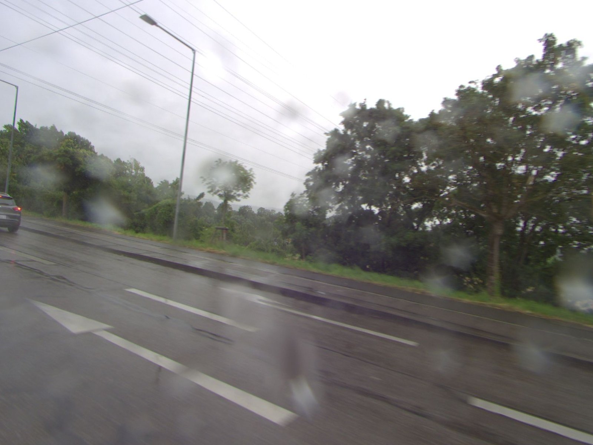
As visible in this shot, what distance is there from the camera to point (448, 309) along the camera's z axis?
853 cm

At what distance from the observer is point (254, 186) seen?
15.9m

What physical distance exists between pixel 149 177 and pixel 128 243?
183 ft

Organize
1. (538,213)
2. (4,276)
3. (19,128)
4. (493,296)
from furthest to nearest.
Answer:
(19,128) > (538,213) > (493,296) > (4,276)

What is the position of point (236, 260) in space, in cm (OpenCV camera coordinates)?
(-226, 136, 1381)

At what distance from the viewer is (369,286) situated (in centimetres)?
1099

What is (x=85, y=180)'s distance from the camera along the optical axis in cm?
2262

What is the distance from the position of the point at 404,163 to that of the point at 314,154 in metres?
6.69

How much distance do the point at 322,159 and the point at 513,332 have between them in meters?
13.3

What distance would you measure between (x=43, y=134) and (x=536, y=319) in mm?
72471

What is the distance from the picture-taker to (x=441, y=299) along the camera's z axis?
9639mm

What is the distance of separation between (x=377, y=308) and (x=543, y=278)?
8.29 meters

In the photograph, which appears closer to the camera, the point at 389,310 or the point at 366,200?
the point at 389,310

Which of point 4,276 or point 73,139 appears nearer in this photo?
point 4,276

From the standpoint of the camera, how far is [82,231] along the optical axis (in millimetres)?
17405

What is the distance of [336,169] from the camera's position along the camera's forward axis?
17.2 meters

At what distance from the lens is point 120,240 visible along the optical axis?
15.6 m

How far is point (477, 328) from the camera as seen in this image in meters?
7.13

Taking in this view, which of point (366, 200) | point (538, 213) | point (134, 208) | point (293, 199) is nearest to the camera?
point (538, 213)

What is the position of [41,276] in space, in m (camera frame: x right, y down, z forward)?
(-5.03, 1.04, 7.29)

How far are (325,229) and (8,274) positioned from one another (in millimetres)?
14883

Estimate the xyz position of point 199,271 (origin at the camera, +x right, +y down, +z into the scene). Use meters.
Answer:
(-2.79, 1.37, 10.56)

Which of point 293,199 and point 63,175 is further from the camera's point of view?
point 63,175
